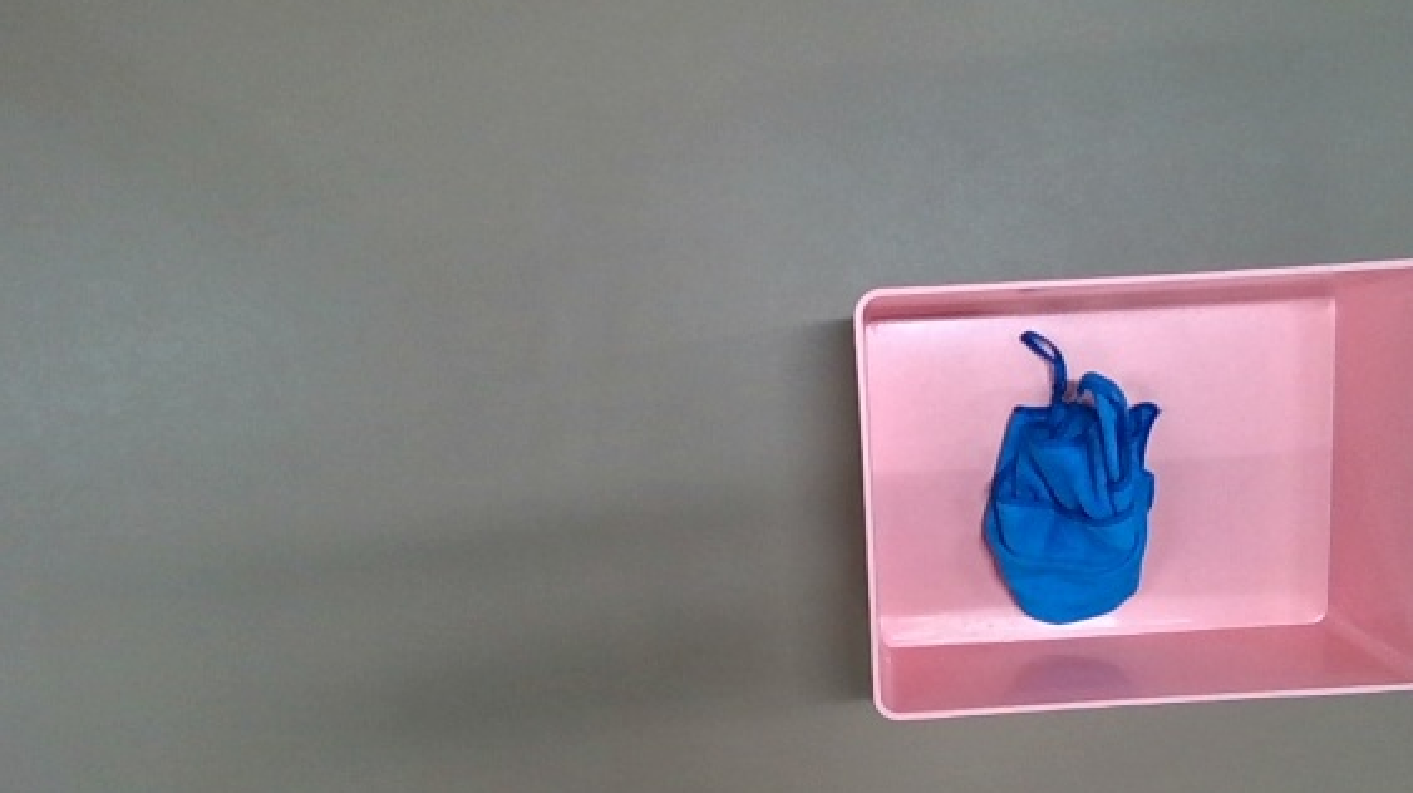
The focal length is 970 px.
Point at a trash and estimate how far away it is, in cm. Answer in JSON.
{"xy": [1065, 505], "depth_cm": 60.8}
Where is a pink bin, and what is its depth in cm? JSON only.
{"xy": [1394, 480], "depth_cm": 56.6}
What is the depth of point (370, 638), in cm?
65.2
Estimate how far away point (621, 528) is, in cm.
63.8
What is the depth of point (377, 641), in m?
0.652
